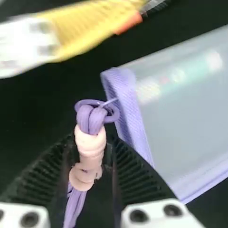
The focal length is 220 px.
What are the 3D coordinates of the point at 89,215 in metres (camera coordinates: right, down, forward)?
(-0.029, 0.123, 0.261)

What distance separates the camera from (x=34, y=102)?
0.710 feet

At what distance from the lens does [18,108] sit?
217 mm

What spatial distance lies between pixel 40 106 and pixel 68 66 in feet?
0.167

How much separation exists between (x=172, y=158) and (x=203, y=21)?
14.3 centimetres

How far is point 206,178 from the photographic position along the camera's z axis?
0.256 meters

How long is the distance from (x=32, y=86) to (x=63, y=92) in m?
0.031

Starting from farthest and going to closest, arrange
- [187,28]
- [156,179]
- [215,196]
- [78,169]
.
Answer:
1. [215,196]
2. [187,28]
3. [78,169]
4. [156,179]

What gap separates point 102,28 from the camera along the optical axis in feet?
0.406

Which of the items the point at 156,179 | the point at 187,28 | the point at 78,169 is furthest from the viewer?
the point at 187,28

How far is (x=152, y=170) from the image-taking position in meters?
0.102

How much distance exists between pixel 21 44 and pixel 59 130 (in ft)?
0.430

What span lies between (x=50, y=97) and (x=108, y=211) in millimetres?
152

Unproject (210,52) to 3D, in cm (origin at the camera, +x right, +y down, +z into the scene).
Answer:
(9.3, -6.0, 21.4)

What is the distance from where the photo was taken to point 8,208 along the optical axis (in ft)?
0.241

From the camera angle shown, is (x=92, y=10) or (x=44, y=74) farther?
(x=44, y=74)

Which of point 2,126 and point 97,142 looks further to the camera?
point 2,126

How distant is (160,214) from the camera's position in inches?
2.98

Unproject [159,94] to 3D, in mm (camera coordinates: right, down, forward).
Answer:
(46, -20, 223)

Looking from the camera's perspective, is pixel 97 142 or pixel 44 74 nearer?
pixel 97 142

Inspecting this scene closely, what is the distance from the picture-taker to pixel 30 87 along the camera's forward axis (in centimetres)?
21.2

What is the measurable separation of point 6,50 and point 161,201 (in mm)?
100

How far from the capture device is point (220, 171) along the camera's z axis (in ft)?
0.837
